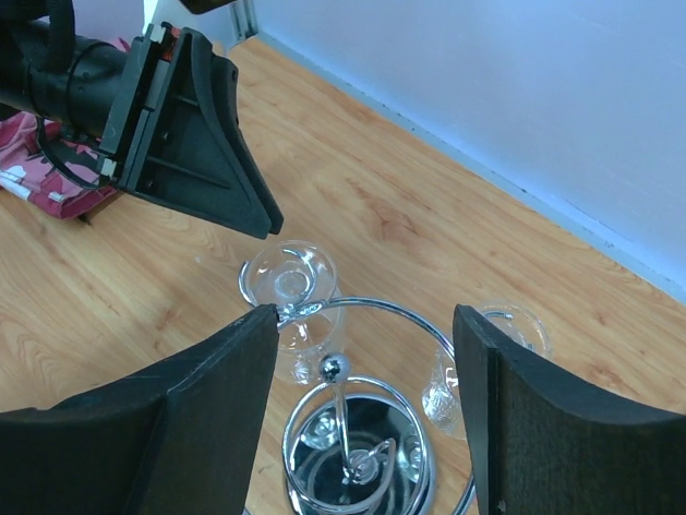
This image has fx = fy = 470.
Between the surface at (31, 133) and the surface at (647, 36), the one lying at greater depth is the surface at (31, 133).
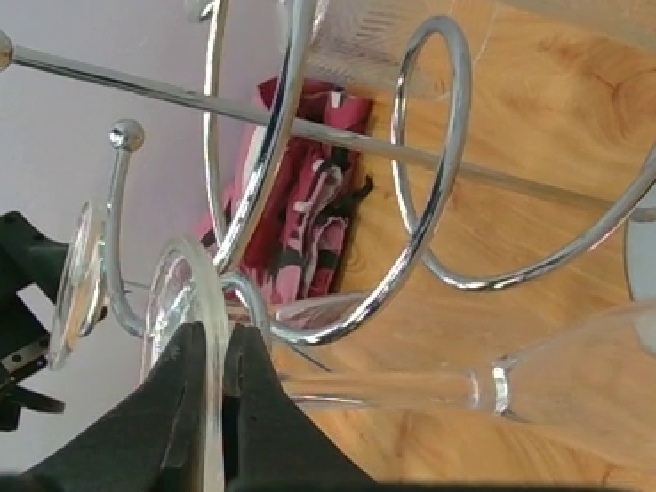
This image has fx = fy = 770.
Between the surface at (104, 109) and the surface at (504, 150), the one lying at greater depth is the surface at (104, 109).
